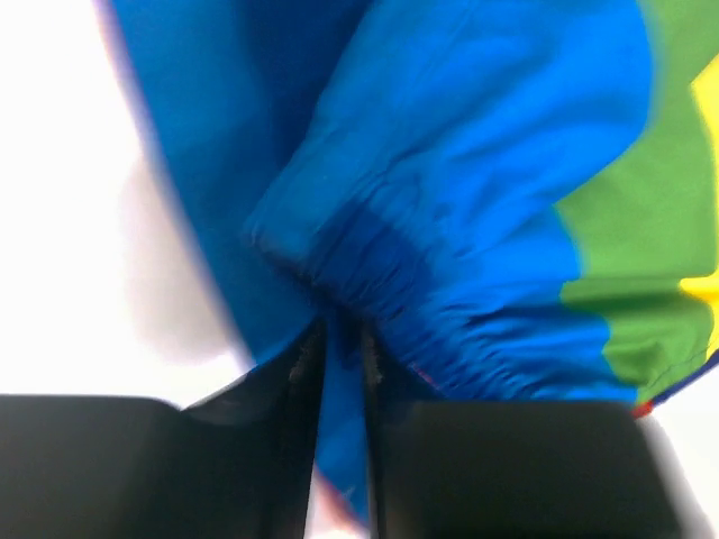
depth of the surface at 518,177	18 centimeters
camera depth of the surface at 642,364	23 centimeters
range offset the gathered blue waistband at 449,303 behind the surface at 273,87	3 centimeters
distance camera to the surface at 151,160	13 centimeters
